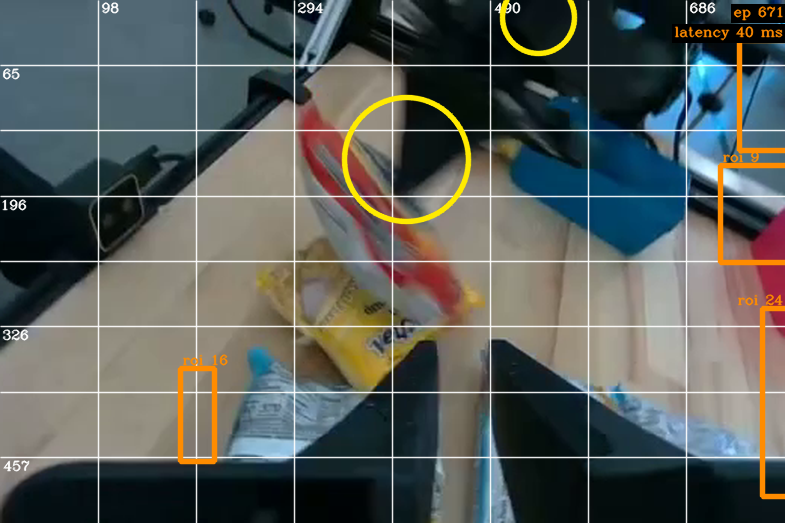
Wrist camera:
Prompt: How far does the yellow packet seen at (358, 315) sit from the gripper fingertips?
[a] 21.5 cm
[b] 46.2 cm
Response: [a]

